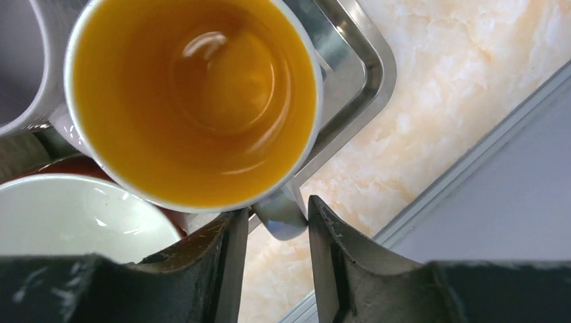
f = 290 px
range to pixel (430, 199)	29.3 cm
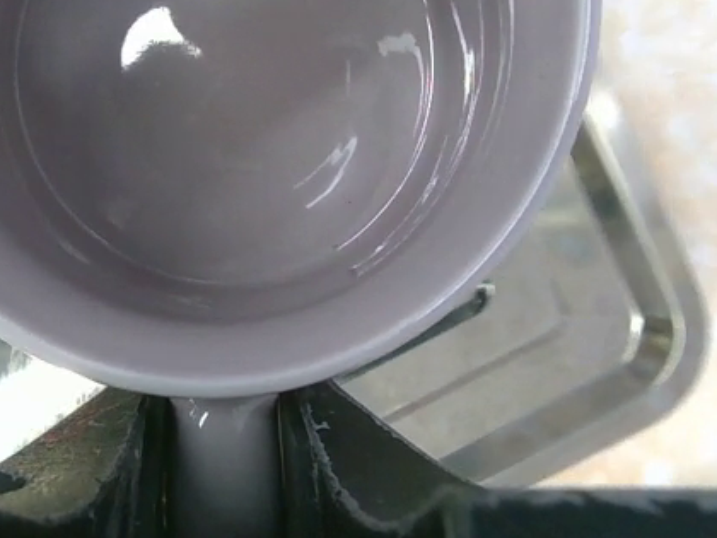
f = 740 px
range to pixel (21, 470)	7.6 cm
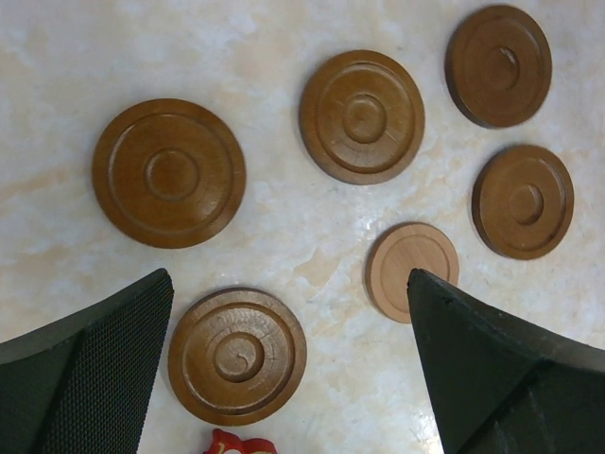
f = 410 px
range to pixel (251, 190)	32.3 cm
